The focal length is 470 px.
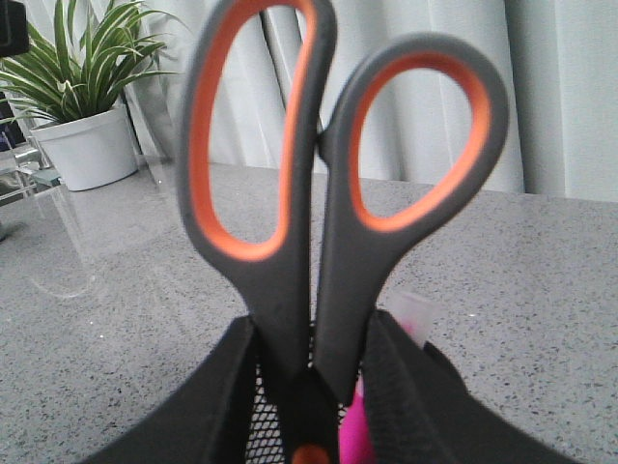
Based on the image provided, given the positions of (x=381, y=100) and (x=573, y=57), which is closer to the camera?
(x=573, y=57)

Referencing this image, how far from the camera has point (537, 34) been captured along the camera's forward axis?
432 millimetres

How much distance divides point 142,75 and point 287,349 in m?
0.87

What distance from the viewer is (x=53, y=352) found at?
38.4cm

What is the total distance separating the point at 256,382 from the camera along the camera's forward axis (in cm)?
10.5

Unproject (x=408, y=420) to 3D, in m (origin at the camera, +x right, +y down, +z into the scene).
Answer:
(0.015, 0.032, 0.076)

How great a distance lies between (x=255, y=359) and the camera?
103 millimetres

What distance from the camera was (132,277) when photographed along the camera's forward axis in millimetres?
489

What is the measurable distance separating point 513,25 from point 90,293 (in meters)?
0.48

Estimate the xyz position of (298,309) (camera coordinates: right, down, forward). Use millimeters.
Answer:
(-3, 19, 104)

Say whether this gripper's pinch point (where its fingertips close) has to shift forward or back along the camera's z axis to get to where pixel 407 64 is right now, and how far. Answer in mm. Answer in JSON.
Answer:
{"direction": "back", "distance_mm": 18}

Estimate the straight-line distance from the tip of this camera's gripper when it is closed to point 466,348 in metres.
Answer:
0.20

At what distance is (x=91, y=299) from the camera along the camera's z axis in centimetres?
46.3

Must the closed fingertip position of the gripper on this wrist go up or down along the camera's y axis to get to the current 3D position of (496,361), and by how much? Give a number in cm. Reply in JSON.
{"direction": "down", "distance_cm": 4.7}

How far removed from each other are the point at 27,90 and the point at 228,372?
3.157 ft

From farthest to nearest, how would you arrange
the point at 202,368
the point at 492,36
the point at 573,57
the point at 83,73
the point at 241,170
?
the point at 83,73 → the point at 241,170 → the point at 492,36 → the point at 573,57 → the point at 202,368

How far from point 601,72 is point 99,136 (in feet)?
2.67

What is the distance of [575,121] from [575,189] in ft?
0.21

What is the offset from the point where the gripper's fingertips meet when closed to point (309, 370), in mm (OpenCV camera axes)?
(-1, 2, -8)

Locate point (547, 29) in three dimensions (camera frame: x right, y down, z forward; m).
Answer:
(0.206, -0.169, 0.419)

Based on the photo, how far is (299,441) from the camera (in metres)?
0.11

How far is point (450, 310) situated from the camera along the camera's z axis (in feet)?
1.06

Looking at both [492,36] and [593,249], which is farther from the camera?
[492,36]

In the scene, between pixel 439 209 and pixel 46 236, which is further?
pixel 46 236

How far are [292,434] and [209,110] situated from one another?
0.08m

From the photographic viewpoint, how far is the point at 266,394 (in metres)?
0.11

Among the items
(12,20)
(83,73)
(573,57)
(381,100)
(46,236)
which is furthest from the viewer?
(83,73)
